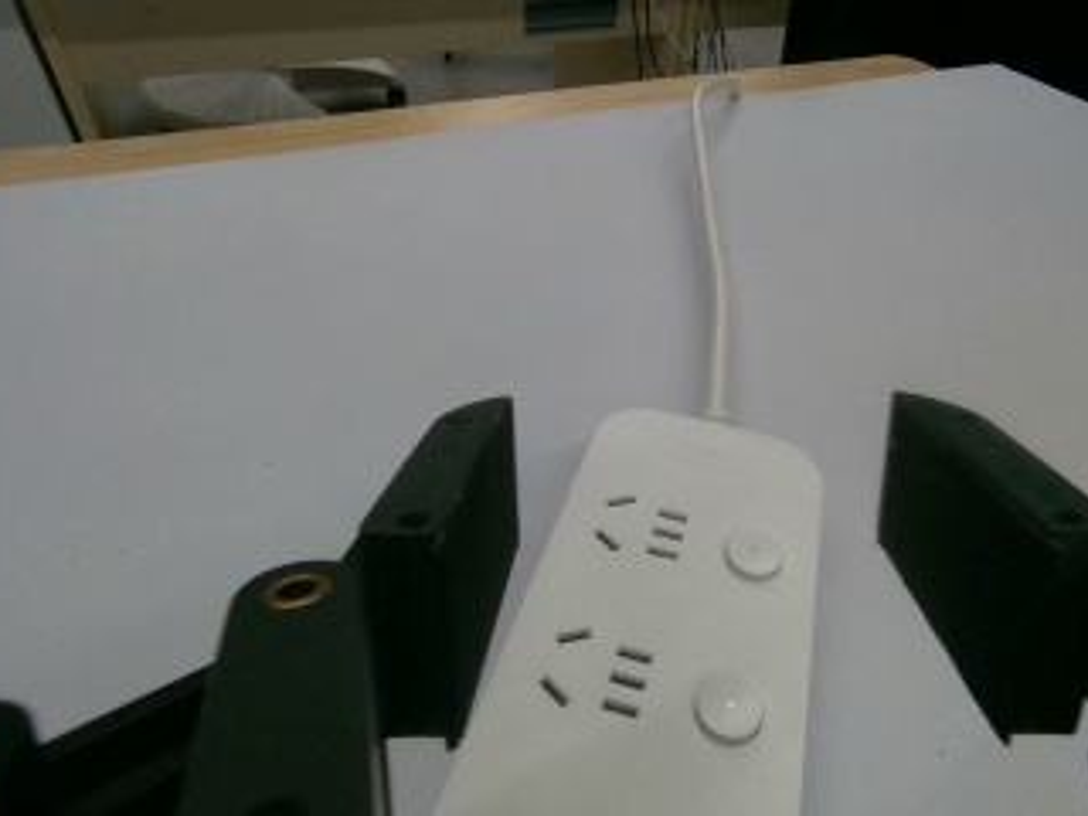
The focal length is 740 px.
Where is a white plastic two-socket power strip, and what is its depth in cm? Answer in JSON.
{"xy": [640, 715], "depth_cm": 15.2}
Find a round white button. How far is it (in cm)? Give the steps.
Location: (729, 702)
Edges: (695, 708), (763, 708)
Size in pixels = 763 - 695 = 68 px
Physical size ≈ 1.4 cm
Depth = focal length · physical size / size in pixels = 740 · 1.4 / 68 = 15.2 cm
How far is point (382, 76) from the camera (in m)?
1.957
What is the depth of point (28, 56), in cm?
109.1
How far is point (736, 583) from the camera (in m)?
0.180
